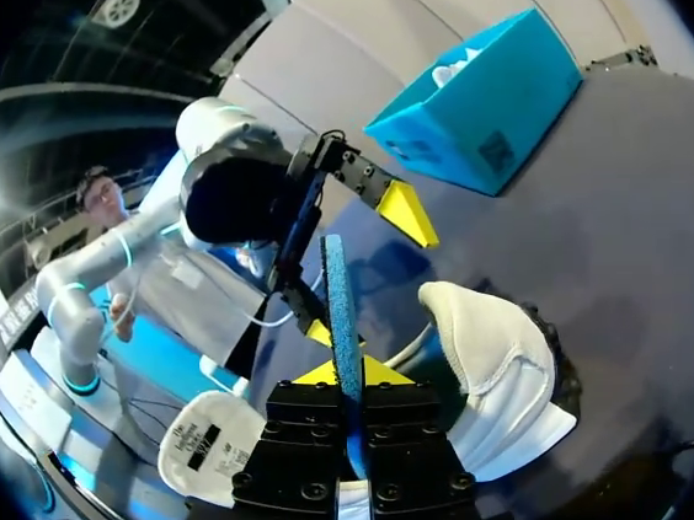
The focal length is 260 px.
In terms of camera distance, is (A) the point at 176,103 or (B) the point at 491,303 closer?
(B) the point at 491,303

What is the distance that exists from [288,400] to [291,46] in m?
1.921

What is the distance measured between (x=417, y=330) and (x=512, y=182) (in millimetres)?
209

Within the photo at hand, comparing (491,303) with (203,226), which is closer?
(491,303)

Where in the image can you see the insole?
(340, 298)

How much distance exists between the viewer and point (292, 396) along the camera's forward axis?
7.8cm

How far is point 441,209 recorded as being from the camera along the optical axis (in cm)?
36.0

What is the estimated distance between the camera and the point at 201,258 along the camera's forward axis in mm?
906

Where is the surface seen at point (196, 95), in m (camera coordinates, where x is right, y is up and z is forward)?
(-3.930, 4.251, 4.855)

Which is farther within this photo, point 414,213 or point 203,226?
point 203,226

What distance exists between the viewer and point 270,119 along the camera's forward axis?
160.3 cm

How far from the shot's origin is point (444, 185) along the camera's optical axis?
393mm

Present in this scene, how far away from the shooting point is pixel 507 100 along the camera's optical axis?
219mm

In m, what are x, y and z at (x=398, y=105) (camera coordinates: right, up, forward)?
(0.119, 0.369, 0.530)

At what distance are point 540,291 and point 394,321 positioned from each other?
0.176 metres

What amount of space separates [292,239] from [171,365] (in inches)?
100.06

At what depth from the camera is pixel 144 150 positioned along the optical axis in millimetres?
4684

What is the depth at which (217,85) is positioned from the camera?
5.015 m
